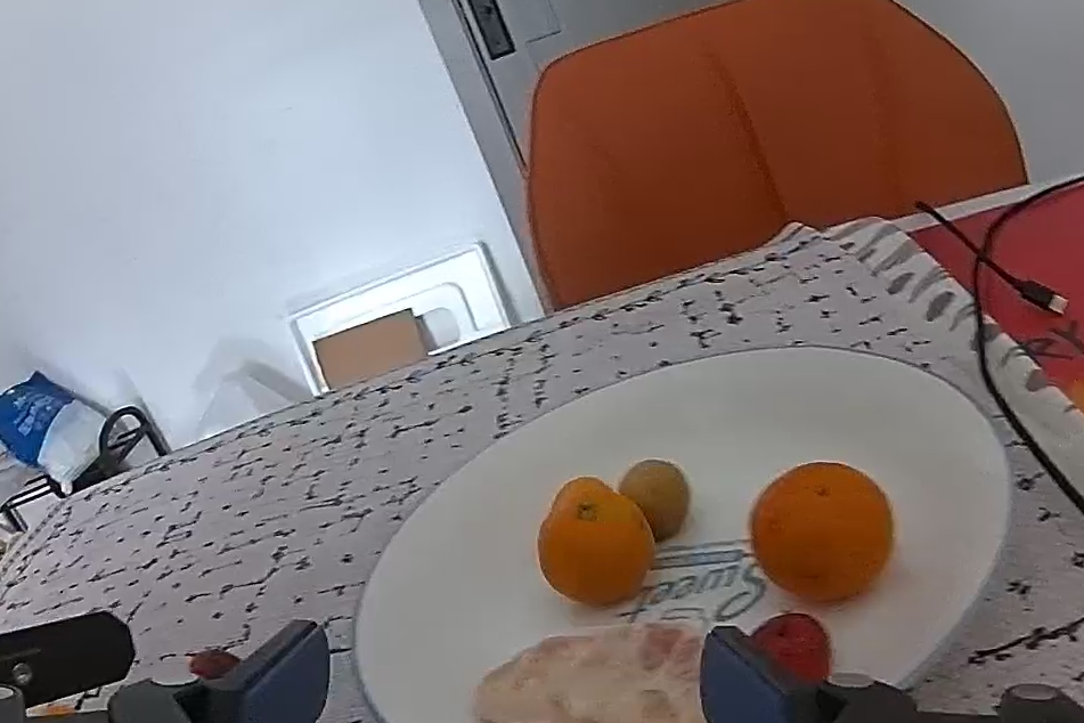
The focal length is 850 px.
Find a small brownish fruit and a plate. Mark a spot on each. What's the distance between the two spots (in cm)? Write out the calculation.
Small brownish fruit: at (654, 495), depth ≈ 29.0 cm
Plate: at (943, 413), depth ≈ 24.3 cm
Gap across the image ≈ 9.1 cm
Depth gap = 29.0 - 24.3 = 4.7 cm
Straight-line distance = √(gap across the image² + depth gap²) = √(9.1² + 4.7²) = 10.2 cm
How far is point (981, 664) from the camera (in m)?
0.199
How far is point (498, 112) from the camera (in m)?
1.638
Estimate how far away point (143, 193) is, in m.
1.746
